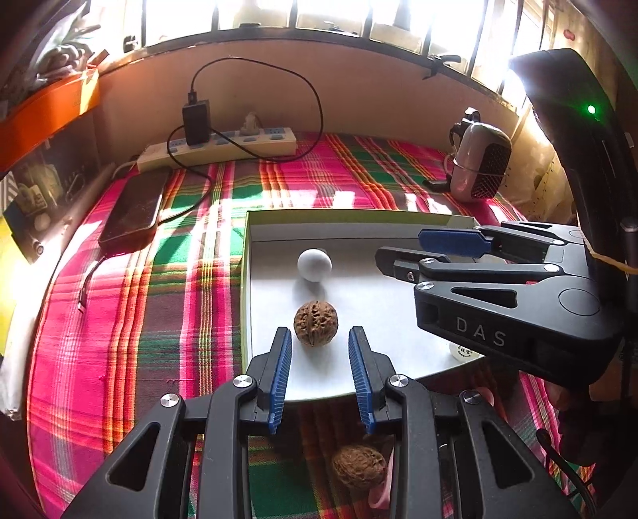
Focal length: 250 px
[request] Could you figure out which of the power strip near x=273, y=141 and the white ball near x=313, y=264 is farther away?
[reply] The power strip, it's more distant.
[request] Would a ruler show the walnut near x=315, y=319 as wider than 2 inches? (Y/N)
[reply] N
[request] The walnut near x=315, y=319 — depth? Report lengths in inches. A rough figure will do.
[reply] Depth: 6 inches.
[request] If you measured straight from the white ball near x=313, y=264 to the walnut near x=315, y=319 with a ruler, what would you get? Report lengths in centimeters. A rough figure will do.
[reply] roughly 5 centimeters
